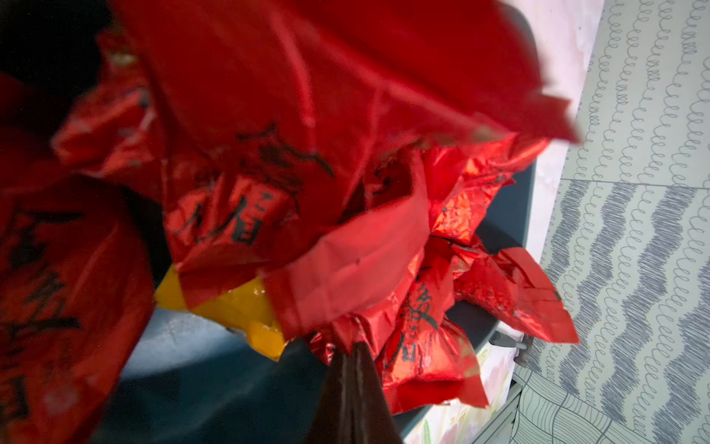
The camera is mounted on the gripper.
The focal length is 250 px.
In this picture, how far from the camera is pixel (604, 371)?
I'd estimate 41.2 cm.
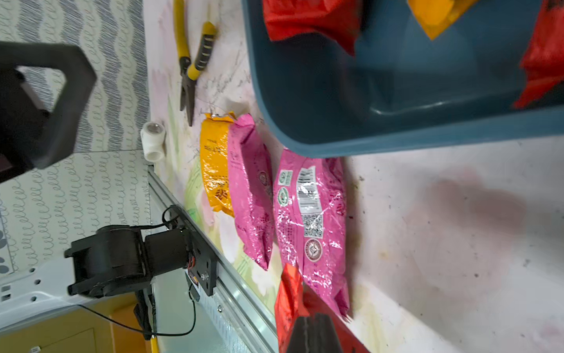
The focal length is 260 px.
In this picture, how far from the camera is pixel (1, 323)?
I'd estimate 35.0 cm.
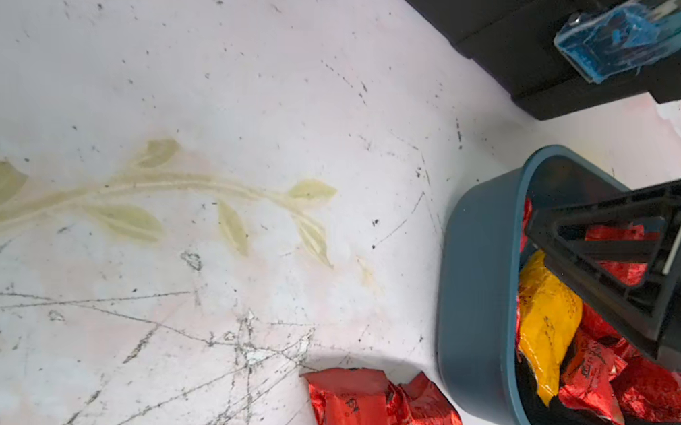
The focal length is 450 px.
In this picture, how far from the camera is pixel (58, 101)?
I'd estimate 18.9 cm.
